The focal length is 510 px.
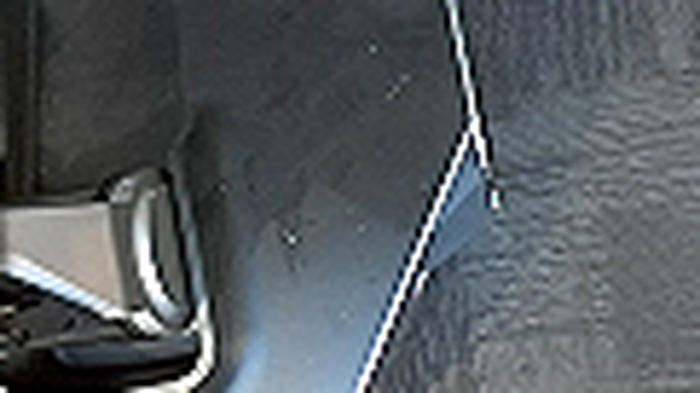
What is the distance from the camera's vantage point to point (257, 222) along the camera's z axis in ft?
1.33

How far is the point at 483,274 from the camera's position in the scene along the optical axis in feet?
2.24

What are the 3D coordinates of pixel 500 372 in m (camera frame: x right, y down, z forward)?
(0.196, 0.233, 0.676)

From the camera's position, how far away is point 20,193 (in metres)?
0.45

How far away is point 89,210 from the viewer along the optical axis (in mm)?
296

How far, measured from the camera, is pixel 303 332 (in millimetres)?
391

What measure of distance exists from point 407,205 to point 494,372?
39.2 cm

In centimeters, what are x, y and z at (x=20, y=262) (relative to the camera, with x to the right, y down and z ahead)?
(-17.5, 3.5, 25.0)

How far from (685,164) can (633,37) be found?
168 mm

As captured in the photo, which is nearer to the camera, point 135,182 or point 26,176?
point 135,182

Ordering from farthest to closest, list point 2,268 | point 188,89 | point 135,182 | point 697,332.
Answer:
point 697,332 → point 188,89 → point 135,182 → point 2,268

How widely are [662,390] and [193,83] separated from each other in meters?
0.66

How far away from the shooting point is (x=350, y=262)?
15.47 inches

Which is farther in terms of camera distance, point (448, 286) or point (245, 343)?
point (448, 286)

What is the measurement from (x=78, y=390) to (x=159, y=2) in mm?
368

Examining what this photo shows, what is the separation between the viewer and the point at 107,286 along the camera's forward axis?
0.30m

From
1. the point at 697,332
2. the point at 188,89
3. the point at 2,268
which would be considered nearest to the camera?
the point at 2,268

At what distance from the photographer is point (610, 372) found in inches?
25.87

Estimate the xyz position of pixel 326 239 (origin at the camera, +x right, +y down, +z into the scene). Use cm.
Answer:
(-1.9, 3.4, 39.7)

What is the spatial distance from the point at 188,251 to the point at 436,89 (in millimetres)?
228

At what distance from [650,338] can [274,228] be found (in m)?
0.52

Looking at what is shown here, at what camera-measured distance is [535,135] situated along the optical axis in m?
0.68

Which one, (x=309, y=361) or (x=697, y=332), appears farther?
(x=697, y=332)
